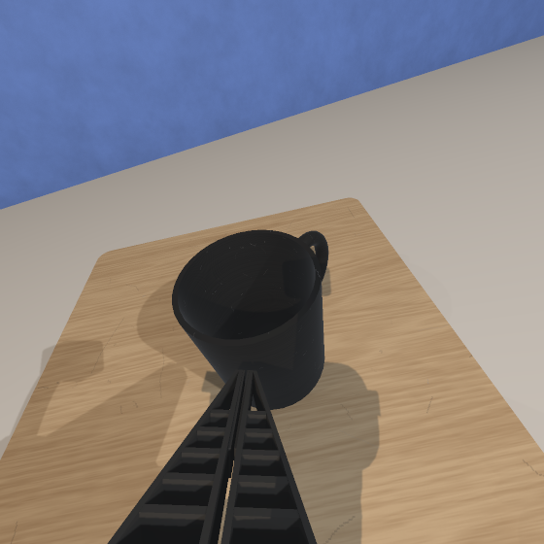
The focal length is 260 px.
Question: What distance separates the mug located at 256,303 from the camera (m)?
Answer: 0.214

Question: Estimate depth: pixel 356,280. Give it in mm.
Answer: 237

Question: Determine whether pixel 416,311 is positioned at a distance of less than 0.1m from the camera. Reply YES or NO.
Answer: NO

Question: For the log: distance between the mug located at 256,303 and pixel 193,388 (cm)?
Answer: 7.8

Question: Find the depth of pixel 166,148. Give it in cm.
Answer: 54.6

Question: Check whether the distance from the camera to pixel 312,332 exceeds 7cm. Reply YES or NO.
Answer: YES

